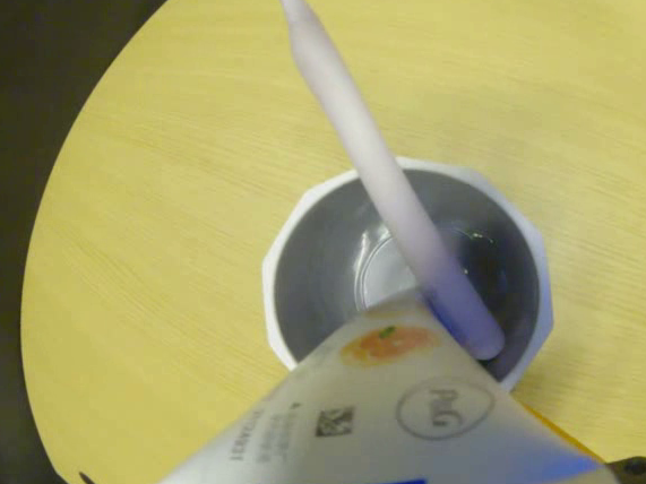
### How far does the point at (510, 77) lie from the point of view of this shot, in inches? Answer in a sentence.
Measured from the camera, the point at (510, 77) is 8.2 in away.

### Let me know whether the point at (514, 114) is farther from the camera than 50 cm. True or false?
False.

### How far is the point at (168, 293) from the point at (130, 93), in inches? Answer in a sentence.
The real-world distance between the point at (168, 293) and the point at (130, 93) is approximately 10.6 in.

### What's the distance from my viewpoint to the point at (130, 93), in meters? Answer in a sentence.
Relative to the camera, the point at (130, 93) sits at a depth of 0.349 m.

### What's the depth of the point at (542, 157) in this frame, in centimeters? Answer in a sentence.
The estimated depth of the point at (542, 157) from the camera is 19.8 cm.

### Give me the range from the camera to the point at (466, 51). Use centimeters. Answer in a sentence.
The z-distance from the camera to the point at (466, 51) is 22.3 cm.

